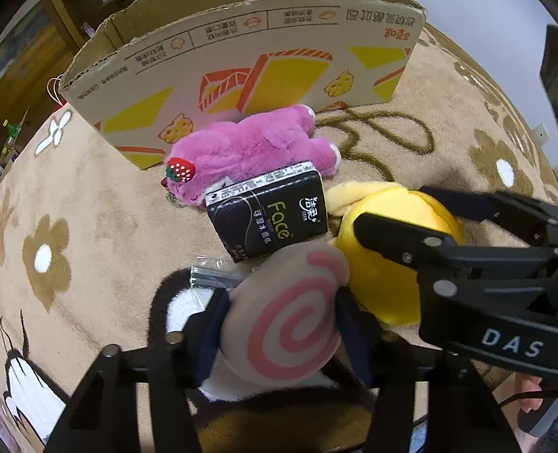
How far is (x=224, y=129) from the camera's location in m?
0.137

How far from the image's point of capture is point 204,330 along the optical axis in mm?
79

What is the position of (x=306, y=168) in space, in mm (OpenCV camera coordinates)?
(15, -32, 124)

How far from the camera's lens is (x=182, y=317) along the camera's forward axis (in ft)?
0.468

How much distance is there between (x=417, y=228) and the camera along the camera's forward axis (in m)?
0.084

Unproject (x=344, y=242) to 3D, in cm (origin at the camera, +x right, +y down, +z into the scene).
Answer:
(3.6, 0.9, 12.4)

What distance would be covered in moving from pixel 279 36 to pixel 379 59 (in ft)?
0.265

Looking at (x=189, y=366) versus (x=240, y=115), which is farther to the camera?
(x=240, y=115)

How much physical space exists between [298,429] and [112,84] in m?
0.252

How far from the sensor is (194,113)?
5.38 inches

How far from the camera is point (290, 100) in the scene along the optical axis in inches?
6.13

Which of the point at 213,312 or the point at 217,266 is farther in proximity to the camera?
the point at 217,266

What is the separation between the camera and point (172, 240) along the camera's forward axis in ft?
0.514

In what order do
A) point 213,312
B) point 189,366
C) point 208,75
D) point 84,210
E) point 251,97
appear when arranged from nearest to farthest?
1. point 189,366
2. point 213,312
3. point 208,75
4. point 251,97
5. point 84,210

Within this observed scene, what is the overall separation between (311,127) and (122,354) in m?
0.176

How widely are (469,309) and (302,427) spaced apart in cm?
15.2

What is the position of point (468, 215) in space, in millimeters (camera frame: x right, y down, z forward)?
(123, -8, 113)

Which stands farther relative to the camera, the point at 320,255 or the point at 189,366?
the point at 320,255

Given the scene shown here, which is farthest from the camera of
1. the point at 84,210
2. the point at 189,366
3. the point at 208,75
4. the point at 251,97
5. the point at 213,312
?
the point at 84,210

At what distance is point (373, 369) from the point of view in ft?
0.197

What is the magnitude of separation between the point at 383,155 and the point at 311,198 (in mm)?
90

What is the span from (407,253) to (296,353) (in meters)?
0.065

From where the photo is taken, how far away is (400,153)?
6.61 inches
